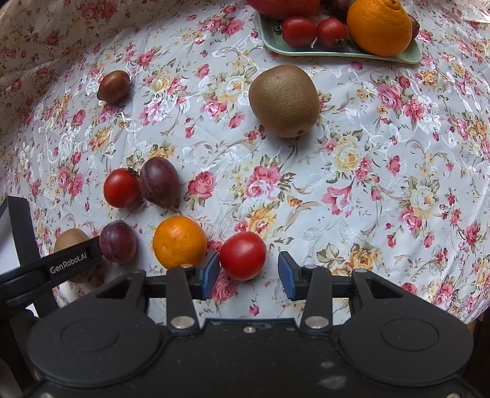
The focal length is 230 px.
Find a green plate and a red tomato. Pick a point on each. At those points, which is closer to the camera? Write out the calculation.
Green plate: at (337, 53), depth ≈ 16.7 cm
Red tomato: at (243, 255), depth ≈ 13.0 cm
Compare the depths: 13.0 < 16.7
Closer to the camera: red tomato
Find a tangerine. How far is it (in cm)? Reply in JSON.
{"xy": [180, 241], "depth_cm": 14.3}
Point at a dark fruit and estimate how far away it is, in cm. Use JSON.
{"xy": [114, 86], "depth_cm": 17.6}
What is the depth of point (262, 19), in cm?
17.9
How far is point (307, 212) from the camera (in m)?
0.169
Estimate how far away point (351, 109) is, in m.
0.171
